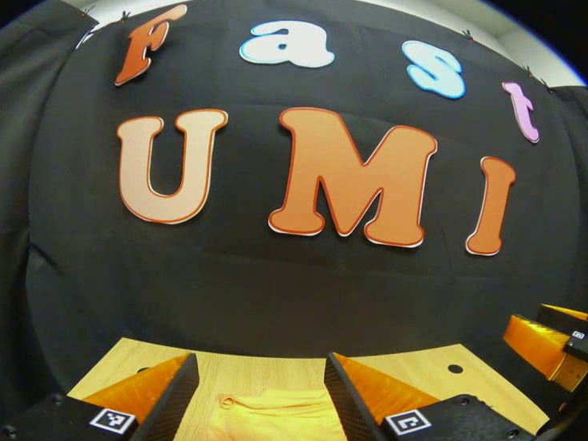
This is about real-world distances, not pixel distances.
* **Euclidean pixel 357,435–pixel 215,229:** 47.8 centimeters
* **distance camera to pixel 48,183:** 42.3 centimeters
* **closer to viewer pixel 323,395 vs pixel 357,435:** pixel 357,435
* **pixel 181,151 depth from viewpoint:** 47.7 centimeters
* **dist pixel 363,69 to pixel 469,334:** 94.4 centimeters
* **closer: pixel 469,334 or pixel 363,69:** pixel 363,69
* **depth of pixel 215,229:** 50.0 centimeters
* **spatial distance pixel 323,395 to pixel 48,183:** 91.0 centimeters
